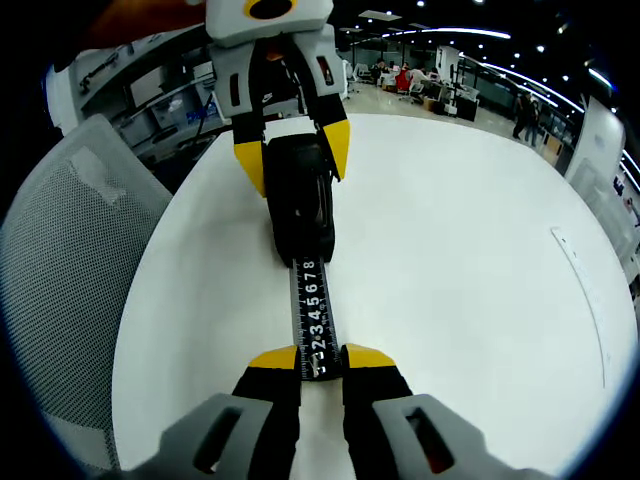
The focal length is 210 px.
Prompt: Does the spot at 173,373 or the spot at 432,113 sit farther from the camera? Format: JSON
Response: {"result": "spot at 432,113"}

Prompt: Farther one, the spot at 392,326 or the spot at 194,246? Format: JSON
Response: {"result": "spot at 194,246"}

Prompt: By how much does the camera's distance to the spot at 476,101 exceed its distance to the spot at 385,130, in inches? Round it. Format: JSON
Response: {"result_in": 100}

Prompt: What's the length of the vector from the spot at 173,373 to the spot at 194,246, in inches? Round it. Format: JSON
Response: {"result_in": 5}

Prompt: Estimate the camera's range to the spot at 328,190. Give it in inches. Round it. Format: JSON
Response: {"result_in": 5}

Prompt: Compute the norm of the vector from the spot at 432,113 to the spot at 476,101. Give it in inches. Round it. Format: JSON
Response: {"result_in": 55}

